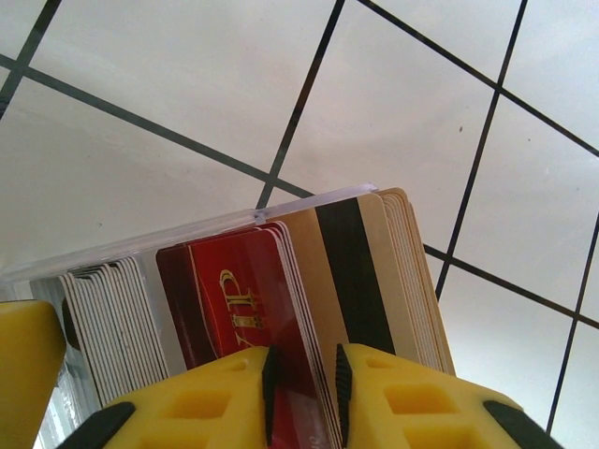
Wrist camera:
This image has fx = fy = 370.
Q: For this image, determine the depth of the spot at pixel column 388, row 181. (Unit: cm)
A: 17.9cm
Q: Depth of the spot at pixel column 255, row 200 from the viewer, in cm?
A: 15.8cm
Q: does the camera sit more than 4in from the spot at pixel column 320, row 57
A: yep
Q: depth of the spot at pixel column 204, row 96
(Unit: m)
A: 0.152m
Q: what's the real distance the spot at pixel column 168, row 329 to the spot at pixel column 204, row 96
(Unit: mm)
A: 96mm
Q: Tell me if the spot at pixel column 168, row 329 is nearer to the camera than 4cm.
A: nope
